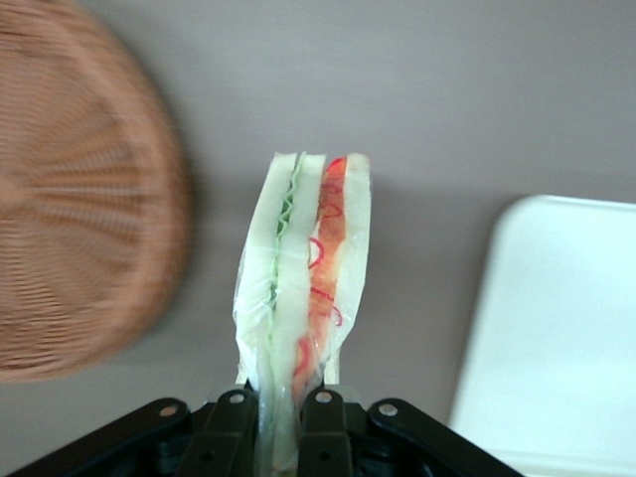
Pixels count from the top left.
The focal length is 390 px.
Looking at this photo, what's the depth of the point at (158, 455)?
(a) 10.3cm (b) 15.8cm
Answer: a
What depth does the camera see the sandwich located at (305, 298) at?
(a) 6.7cm (b) 26.3cm (c) 13.3cm
Answer: c
The point at (153, 217) closer than 60cm to the lens?
(a) Yes (b) No
Answer: a
Can you measure the sandwich located at (305, 298) to the point at (285, 325), in centimetres?
Answer: 1.1cm
the camera and the point at (285, 325) more than 10cm apart?
(a) No (b) Yes
Answer: b
What's the distance to the point at (476, 214) from the camera position?
(a) 56.0cm (b) 103.9cm (c) 30.2cm
Answer: c
More than 20cm between the camera and the point at (236, 91)?
(a) No (b) Yes
Answer: b
What's the camera's distance to the point at (87, 25)?
(a) 42.8cm (b) 22.5cm
Answer: b
